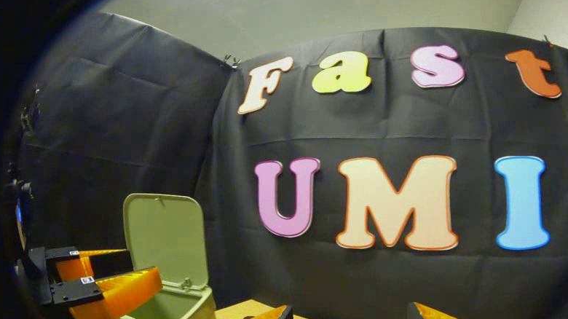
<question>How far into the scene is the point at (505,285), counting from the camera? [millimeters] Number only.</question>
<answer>331</answer>
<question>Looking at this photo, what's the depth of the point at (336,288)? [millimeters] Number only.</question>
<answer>633</answer>
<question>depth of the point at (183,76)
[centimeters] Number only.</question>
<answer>110.5</answer>
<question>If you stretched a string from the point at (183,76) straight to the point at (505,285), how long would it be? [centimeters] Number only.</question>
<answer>159.1</answer>
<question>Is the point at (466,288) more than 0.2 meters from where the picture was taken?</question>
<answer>Yes.</answer>
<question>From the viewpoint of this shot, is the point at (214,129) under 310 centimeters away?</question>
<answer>Yes.</answer>
